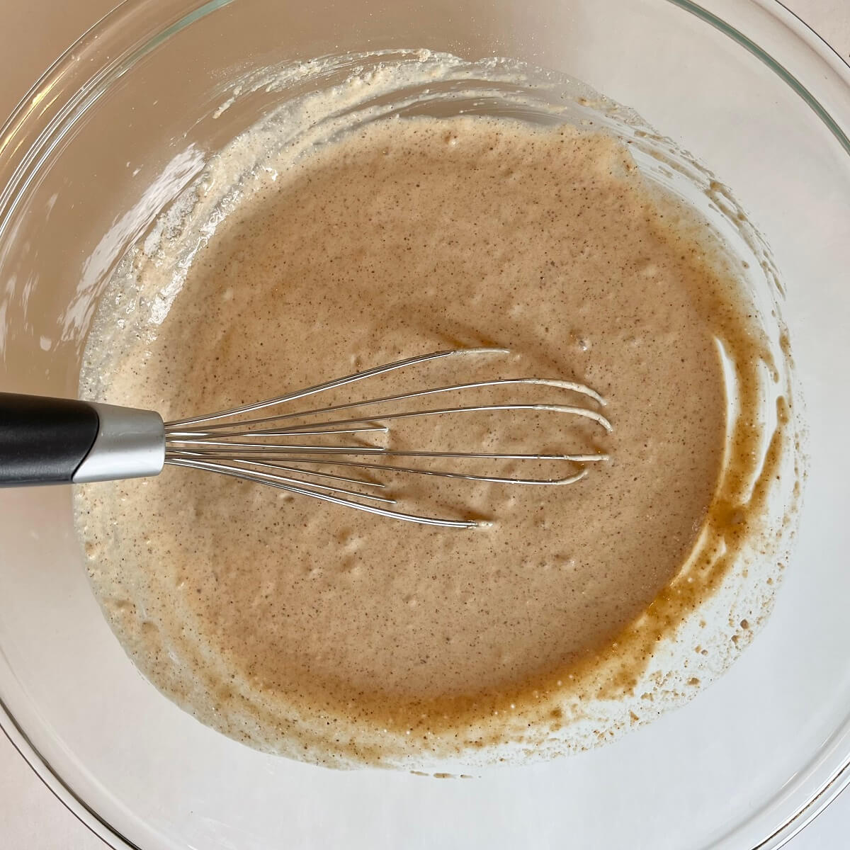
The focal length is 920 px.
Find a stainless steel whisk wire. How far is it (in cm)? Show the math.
Location: (294, 456)
Opposite edges: (165, 453), (610, 426)
Span in the image = √((610 - 165)² + (453 - 426)²) = 446 px
Actual span ≈ 13.0 cm
Depth = focal length × actual span / span in the image = 920 × 13.0 / 446 = 26.8 cm
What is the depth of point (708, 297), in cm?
28.0
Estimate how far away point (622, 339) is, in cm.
27.4
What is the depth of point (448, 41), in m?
0.269
